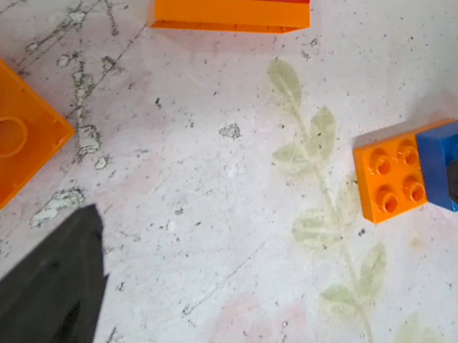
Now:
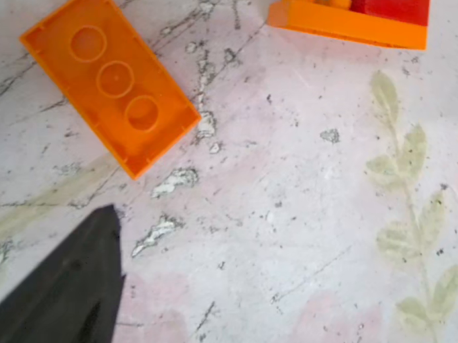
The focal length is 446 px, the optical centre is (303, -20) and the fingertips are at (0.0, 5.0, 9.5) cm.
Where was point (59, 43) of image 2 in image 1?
out of view
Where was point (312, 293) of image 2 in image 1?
[227, 298]
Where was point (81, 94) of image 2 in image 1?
out of view
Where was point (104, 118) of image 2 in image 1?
out of view
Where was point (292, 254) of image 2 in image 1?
[200, 262]
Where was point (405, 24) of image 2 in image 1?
[286, 3]
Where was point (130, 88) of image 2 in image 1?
out of view
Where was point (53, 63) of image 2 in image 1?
out of view
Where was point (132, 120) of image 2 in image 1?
out of view
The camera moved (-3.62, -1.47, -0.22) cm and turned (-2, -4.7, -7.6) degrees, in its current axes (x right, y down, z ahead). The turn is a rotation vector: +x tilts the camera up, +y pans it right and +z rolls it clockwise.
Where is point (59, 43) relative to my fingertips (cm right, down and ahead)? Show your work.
Same point in image 1: out of view, so can't triangulate
Depth by eye ≈ 16.1 cm
Right of the camera = (x - centre x) * depth / focal length = (59 - 303) * 16.1 / 446 = -8.8 cm
Down from the camera = (y - centre y) * depth / focal length = (43 - (-20)) * 16.1 / 446 = 2.3 cm
Offset = (right, down, depth) - fingertips = (-8.8, 2.3, 16.1) - (0.0, 5.0, 9.5) = (-8.8, -2.7, 6.6) cm
Between the fingers? no
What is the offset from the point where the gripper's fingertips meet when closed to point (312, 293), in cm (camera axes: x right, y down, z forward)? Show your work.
Same point in image 1: (227, 298)
Lens distortion: small
With the camera's turn undone = (227, 298) rotated by (2, 4.7, 7.6) degrees = (227, 261)
Shift in x = 227 - 312 = -85 px
Pixels from centre = 227 - 303 = -76 px
Depth = (focal length * move right - pixels from centre * move ahead) / shift = (446 * (-3.62) - (-76) * (-0.22)) / (-85) = (-1614.52 - 16.72) / (-85) = -1631.24 / (-85) = 19.2 cm
Right of the camera ≈ 0.4 cm
Down from the camera ≈ 12.6 cm
Offset = (right, down, depth) - fingertips = (0.4, 12.6, 19.2) - (0.0, 5.0, 9.5) = (0.4, 7.6, 9.7) cm
Between the fingers? no
